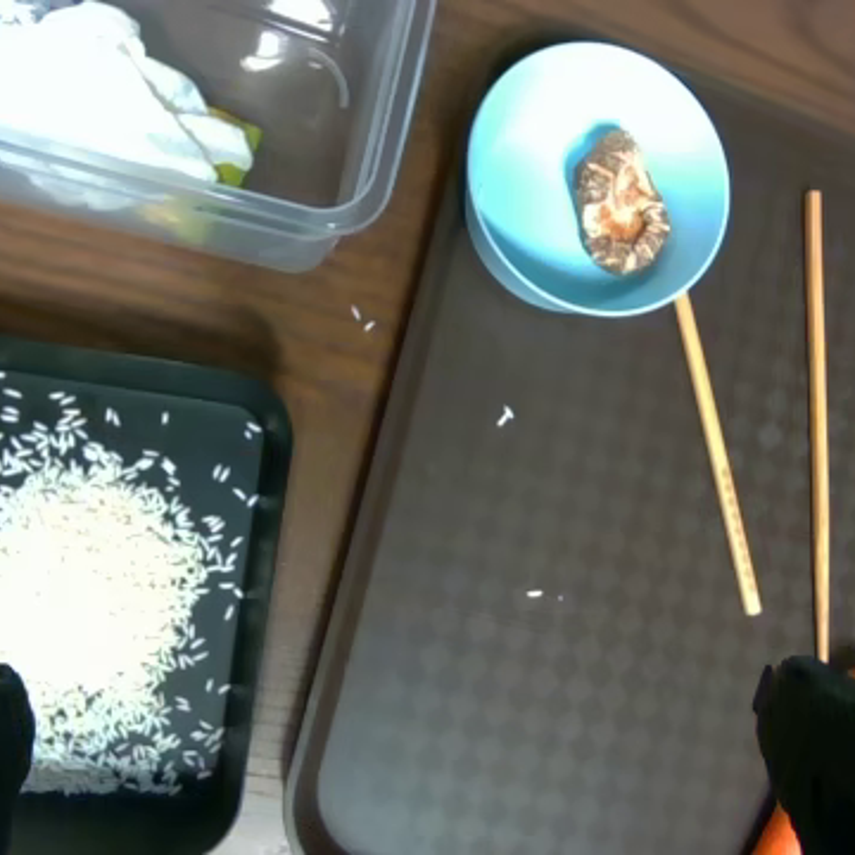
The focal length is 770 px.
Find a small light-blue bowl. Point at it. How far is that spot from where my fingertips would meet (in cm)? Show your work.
Where the fingertips would meet: pixel (388, 702), depth ≈ 9.5 cm
Small light-blue bowl: pixel (585, 86), depth ≈ 36.1 cm
Forward = object depth − fingertip depth = 36.1 − 9.5 = 26.6 cm
Right of the fingertips ≈ 9.0 cm
Down from the fingertips ≈ -19.4 cm
Straight-line distance = √(forward² + right² + down²) = √(26.6² + 9.0² + (-19.4)²) = 34.1 cm
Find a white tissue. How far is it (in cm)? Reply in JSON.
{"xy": [55, 79], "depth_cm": 28.3}
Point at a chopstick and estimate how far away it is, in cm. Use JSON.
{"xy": [732, 523], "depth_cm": 37.9}
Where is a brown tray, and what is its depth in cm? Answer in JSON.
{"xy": [530, 723], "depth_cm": 35.1}
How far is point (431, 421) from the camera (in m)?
0.352
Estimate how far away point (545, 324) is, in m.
0.367
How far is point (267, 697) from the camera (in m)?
0.332
